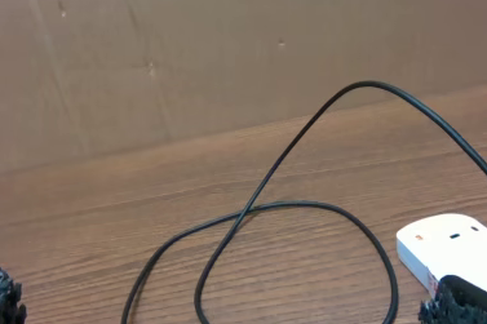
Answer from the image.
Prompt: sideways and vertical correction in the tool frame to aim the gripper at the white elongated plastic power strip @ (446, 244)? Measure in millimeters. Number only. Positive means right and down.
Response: (155, 123)

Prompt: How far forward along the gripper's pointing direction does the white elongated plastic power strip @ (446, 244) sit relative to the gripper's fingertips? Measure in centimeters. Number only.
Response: 17.4

